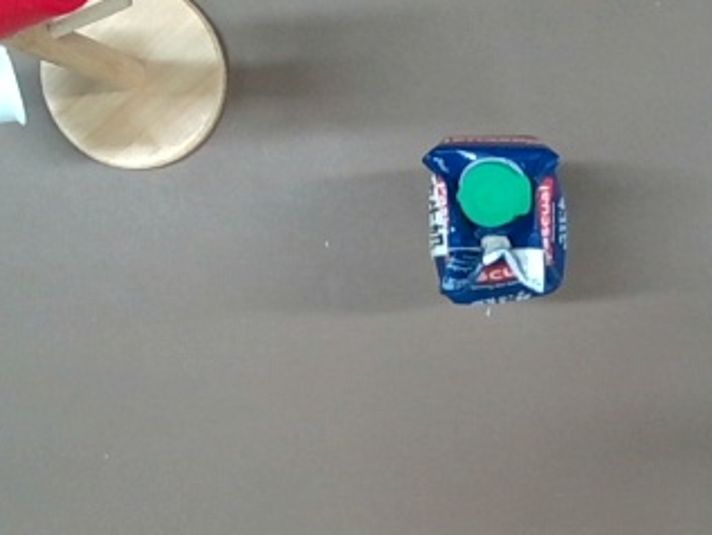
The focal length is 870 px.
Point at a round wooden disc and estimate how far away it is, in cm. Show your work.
Position in the image: (147, 127)
Edge pixels: (85, 153), (194, 8)
Size in pixels = sqrt((194 - 85)**2 + (153 - 8)**2) = 181 px
True size ~ 12.5 cm
Depth = focal length * true size / size in pixels = 870 * 12.5 / 181 = 60.1 cm
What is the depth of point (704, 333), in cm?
61.9
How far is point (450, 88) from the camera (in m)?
0.60
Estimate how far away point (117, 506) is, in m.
0.65
